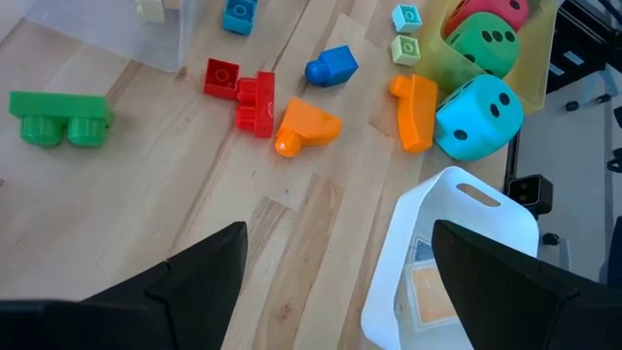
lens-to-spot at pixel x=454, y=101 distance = 38.5 cm
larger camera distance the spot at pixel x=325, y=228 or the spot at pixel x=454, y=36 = the spot at pixel x=454, y=36
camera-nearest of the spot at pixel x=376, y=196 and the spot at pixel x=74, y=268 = the spot at pixel x=74, y=268
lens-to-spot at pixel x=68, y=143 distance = 27.8 cm
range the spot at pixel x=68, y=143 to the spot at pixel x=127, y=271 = 12.7 cm
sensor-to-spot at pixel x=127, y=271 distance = 27.0 cm
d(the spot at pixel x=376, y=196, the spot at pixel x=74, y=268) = 30.2 cm
